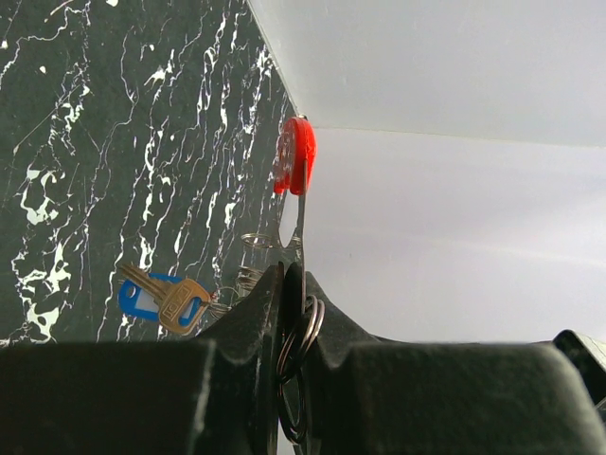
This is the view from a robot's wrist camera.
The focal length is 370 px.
Q: Need the farther of pixel (21, 188) and pixel (577, 215) from the camera.
A: pixel (577, 215)
Q: Tell me the distance from the camera to pixel (524, 136). Use meters. Leave out the unit.
A: 0.751
Q: Between pixel (465, 205) and pixel (493, 71), which is nearer the lens?
A: pixel (493, 71)
Q: Give the depth of pixel (329, 110) relative to the camera. Use meters. Leave out the unit.
A: 0.822
Q: distance between pixel (493, 71) and pixel (329, 110)? Use meters. Leave out the unit.
A: 0.330
Q: Could you tell me how far apart pixel (577, 215) and pixel (465, 205) really are? Use meters. Leave out the unit.
A: 0.198
Q: i need the depth for pixel (347, 90)
Use meters. Leave out the unit.
A: 0.744
Q: how far away is pixel (21, 188) from pixel (347, 90)
Use meters. Leave out the unit.
A: 0.624
